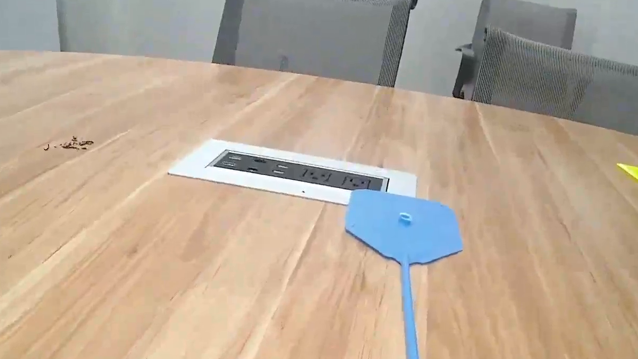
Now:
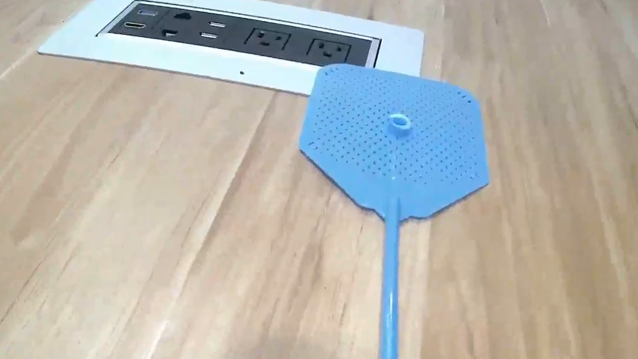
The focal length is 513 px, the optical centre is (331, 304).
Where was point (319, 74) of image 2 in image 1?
[352, 193]
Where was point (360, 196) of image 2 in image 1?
[384, 250]
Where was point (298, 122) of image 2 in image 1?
[341, 217]
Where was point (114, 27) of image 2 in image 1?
[216, 163]
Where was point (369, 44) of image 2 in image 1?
[382, 180]
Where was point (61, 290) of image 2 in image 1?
[216, 283]
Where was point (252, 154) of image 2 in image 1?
[317, 231]
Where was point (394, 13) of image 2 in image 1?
[396, 164]
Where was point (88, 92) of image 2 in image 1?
[209, 196]
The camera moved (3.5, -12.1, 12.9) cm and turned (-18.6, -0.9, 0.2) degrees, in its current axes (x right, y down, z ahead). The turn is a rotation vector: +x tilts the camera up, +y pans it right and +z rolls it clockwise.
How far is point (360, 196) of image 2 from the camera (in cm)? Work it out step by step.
In image 1: (384, 250)
Lens distortion: small
Without the rotation = (384, 250) rotated by (18.6, 0.9, -0.2) degrees = (397, 69)
Parallax in y = 69 − 196 = -127 px
Pixels from centre = 69 − 304 = -235 px
Depth = (focal length × move down − pixels from centre × move ahead) / parallax = (513 × (-12.1) − (-235) × 12.9) / (-127) = (-6207.3 − (-3031.5)) / (-127) = -3175.8 / (-127) = 25.0 cm
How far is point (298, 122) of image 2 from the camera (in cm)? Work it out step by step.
In image 1: (341, 217)
Lens distortion: small
Without the rotation = (341, 217) rotated by (18.6, 0.9, -0.2) degrees = (350, 28)
Parallax in y = 28 − 122 = -94 px
Pixels from centre = 28 − 304 = -276 px
Depth = (focal length × move down − pixels from centre × move ahead) / parallax = (513 × (-12.1) − (-276) × 12.9) / (-94) = (-6207.3 − (-3560.4)) / (-94) = -2646.9 / (-94) = 28.2 cm
